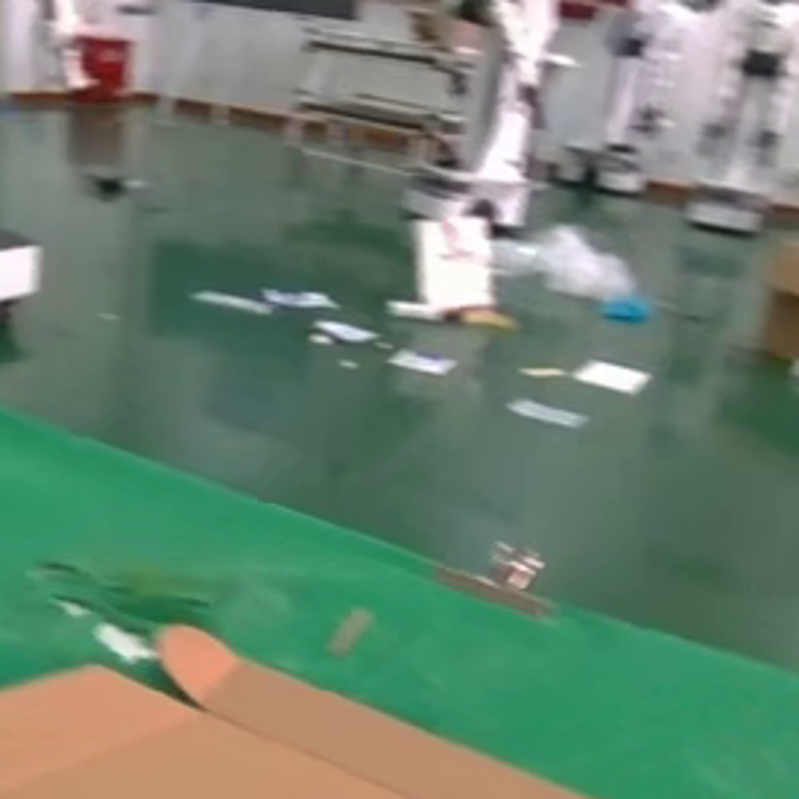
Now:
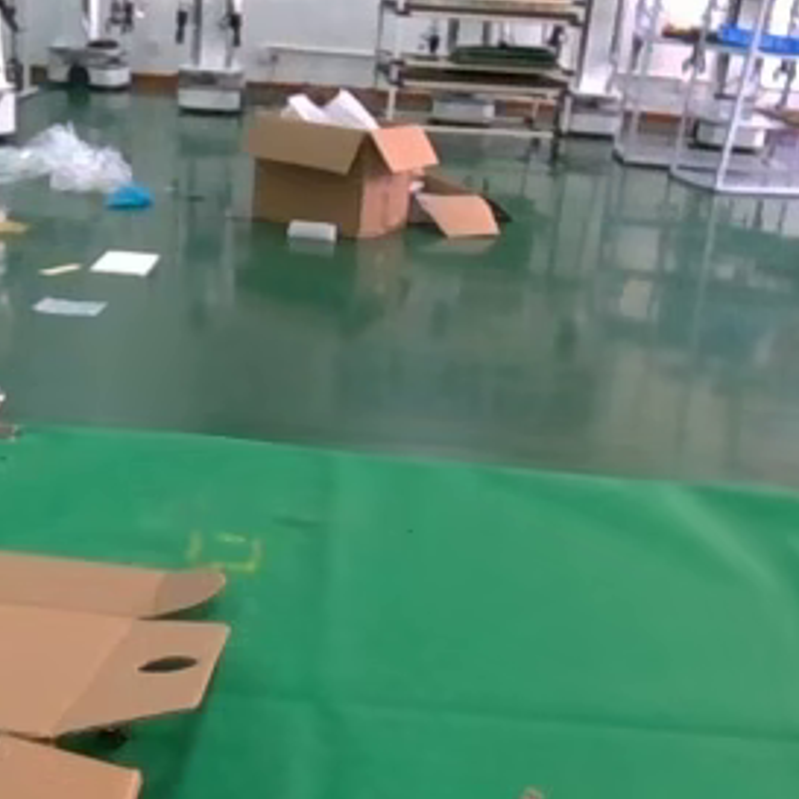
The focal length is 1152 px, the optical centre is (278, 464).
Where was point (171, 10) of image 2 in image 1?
[699, 121]
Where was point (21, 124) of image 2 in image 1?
[528, 219]
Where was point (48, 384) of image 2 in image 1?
[510, 490]
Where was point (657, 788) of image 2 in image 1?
out of view
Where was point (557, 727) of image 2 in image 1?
out of view
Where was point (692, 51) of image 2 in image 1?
out of view
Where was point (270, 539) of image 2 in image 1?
out of view
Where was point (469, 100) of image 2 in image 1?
out of view
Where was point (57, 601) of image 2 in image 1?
out of view
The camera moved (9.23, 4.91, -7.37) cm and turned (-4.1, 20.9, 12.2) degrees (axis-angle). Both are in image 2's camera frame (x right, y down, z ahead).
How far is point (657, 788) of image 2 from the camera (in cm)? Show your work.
Match in image 1: out of view, so can't triangulate
Depth by eye ≈ 46.6 cm
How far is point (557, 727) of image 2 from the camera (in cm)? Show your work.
Match in image 1: out of view, so can't triangulate
Depth by eye ≈ 50.0 cm
